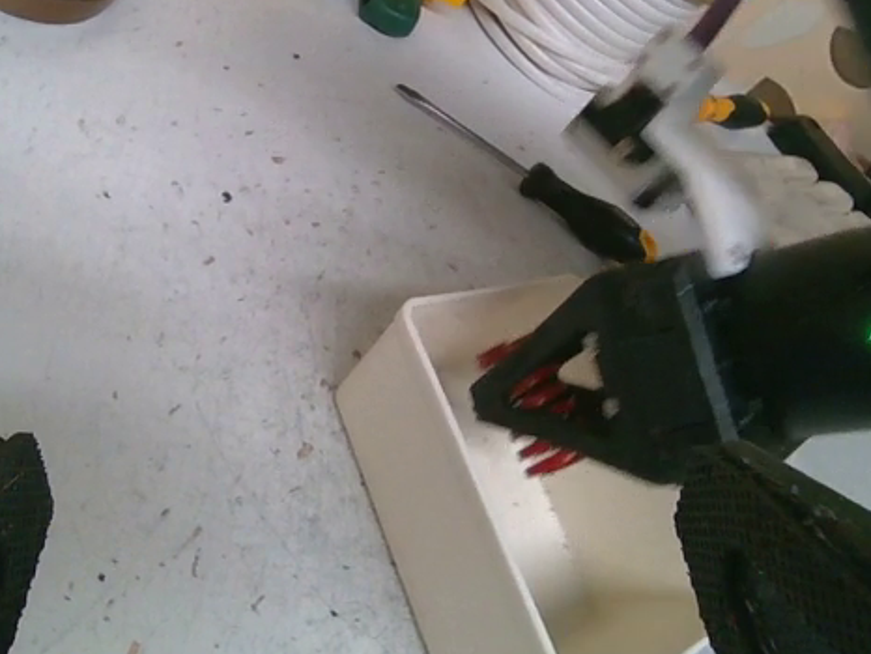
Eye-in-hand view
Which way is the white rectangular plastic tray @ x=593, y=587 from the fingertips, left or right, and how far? Measured left/right from the fingertips, the white rectangular plastic tray @ x=593, y=587 sits 9.9 centimetres to the right.
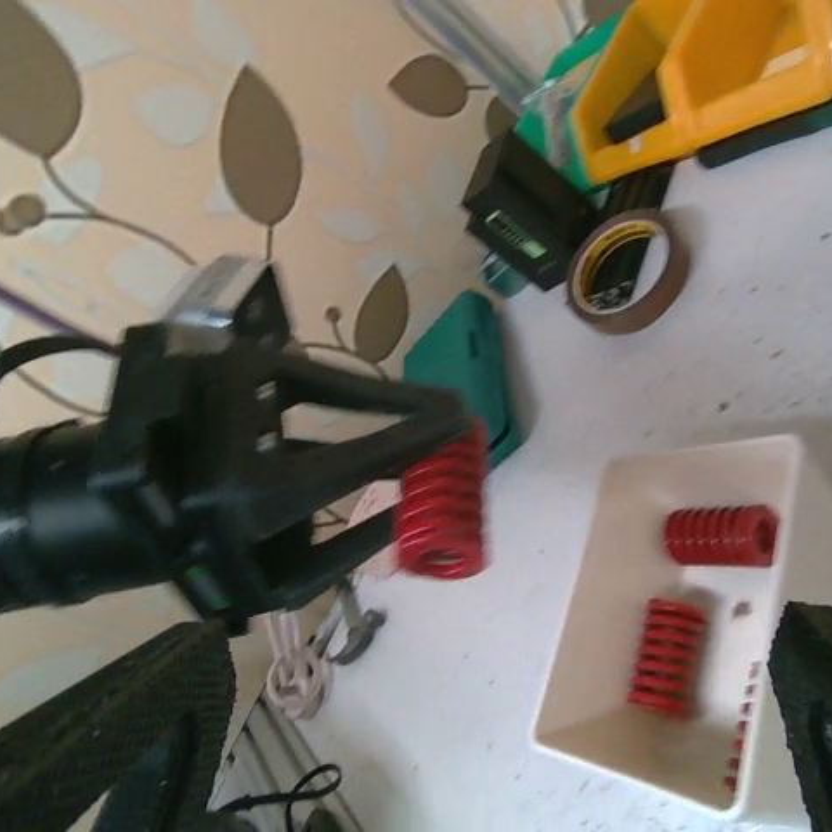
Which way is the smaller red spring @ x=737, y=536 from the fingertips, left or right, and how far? Measured left/right from the fingertips, the smaller red spring @ x=737, y=536 sits 11.7 centimetres to the right.
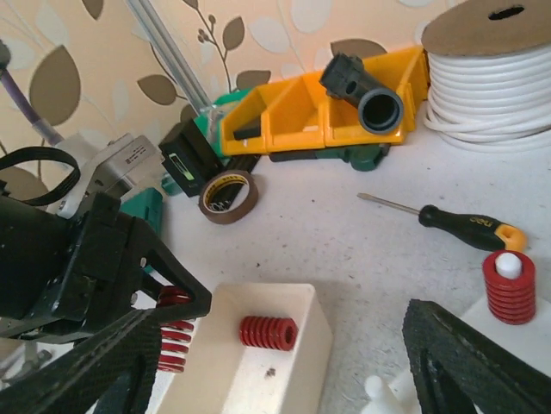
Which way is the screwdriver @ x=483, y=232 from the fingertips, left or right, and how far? Measured left/right from the fingertips, the screwdriver @ x=483, y=232 sits 18.4 centimetres to the right.
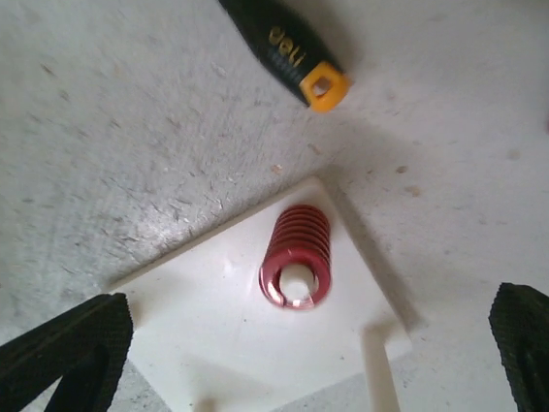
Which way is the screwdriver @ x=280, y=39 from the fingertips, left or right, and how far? Measured left/right from the fingertips, the screwdriver @ x=280, y=39 sits 1.2 centimetres to the left.
